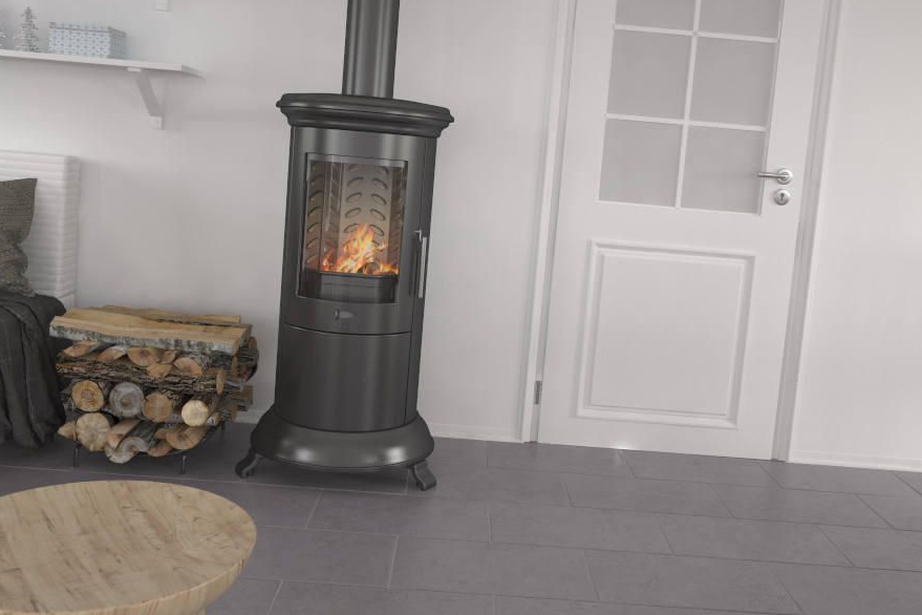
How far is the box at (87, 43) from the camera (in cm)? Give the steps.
Endpoints: (49, 37), (125, 44)
True size ~ 25.8 cm
Apparent size = sqrt((125 - 49)**2 + (44 - 37)**2) = 76 px
Focal length ~ 930 px
Distance = focal length * true size / apparent size = 930 * 25.8 / 76 = 315.7 cm
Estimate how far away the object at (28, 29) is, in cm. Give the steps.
Endpoints: (28, 6), (32, 52)
True size ~ 15.4 cm
Apparent size = sqrt((32 - 28)**2 + (52 - 6)**2) = 46 px
Distance = focal length * true size / apparent size = 930 * 15.4 / 46 = 311.3 cm
